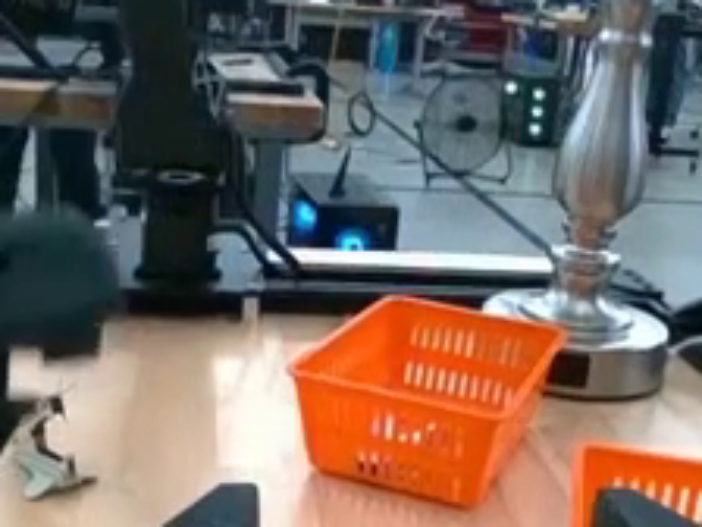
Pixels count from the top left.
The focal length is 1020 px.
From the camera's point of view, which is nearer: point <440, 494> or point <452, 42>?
Point <440, 494>
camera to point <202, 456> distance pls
0.527 meters
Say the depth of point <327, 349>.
0.543 meters
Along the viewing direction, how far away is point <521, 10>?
4.091 meters
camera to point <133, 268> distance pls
0.763 meters
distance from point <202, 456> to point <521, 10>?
3.796 meters
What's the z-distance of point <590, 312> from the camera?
0.661 meters
